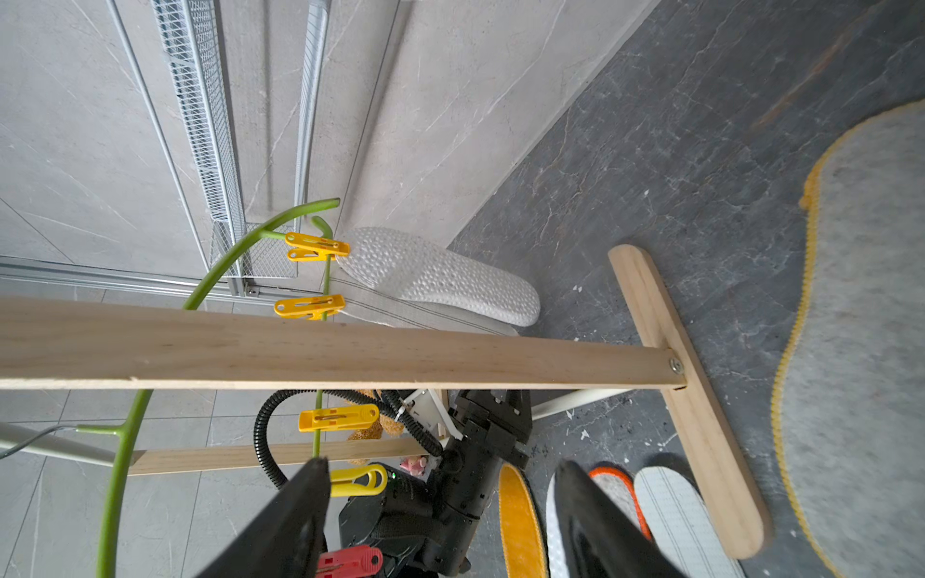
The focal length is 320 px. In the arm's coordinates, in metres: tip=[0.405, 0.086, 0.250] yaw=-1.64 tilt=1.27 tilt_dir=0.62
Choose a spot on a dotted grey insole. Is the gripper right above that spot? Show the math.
Dotted grey insole: pixel (441, 281)
Where the gripper would land: (800, 451)
Error right in the image ≈ -0.162 m
Error up in the image ≈ 0.129 m
Image right, in the arm's axes = (cos(yaw), sin(yaw)) = (cos(-1.64), sin(-1.64)) = (-0.069, -0.998)
Image up, in the arm's axes = (-sin(yaw), cos(yaw)) = (0.998, -0.069)
Move = error right · image right + error up · image up = -0.162 · (-0.069, -0.998) + 0.129 · (0.998, -0.069) = (0.140, 0.153) m
Target = tip + move = (0.405, 0.086) + (0.140, 0.153) = (0.545, 0.239) m
Length of the move = √(0.140² + 0.153²) = 0.207 m
Lined up (within 0.02 m)? 0.207 ≥ 0.02, so no
